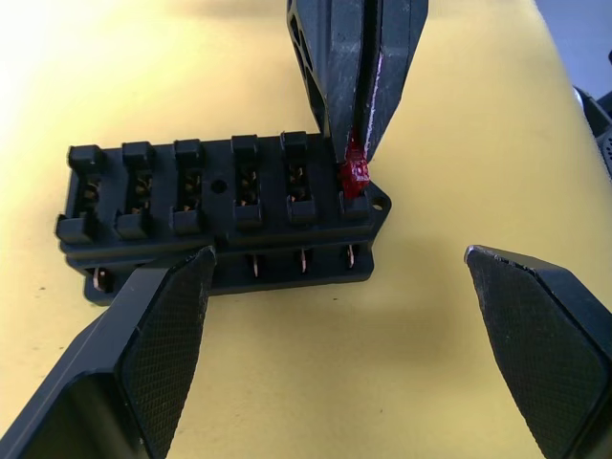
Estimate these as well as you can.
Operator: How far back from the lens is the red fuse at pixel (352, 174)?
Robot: 103 mm
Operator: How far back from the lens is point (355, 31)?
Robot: 84 mm
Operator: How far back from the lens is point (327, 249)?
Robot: 116 mm
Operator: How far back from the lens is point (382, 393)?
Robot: 112 mm
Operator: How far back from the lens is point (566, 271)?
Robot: 74 mm
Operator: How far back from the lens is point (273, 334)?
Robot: 119 mm
